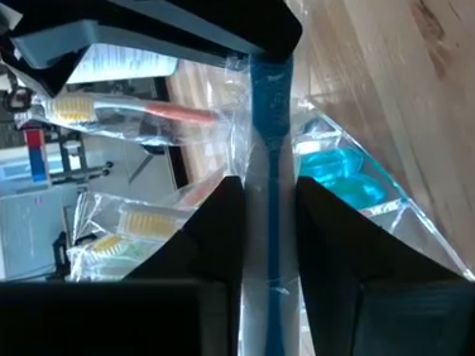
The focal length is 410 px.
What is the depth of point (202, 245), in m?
0.069
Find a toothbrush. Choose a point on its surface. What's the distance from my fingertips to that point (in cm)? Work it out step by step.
Where the fingertips would meet: pixel (265, 204), depth ≈ 11.0 cm
Toothbrush: pixel (270, 294), depth ≈ 8.9 cm
Ahead = object depth - fingertip depth = 8.9 - 11.0 = -2.1 cm
Right of the fingertips ≈ -0.1 cm
Down from the fingertips ≈ 1.6 cm
Total distance = sqrt(ahead^2 + right^2 + down^2) = sqrt((-2.1)^2 + (-0.1)^2 + 1.6^2) = 2.6 cm
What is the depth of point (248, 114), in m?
0.103
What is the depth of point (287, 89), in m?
0.105
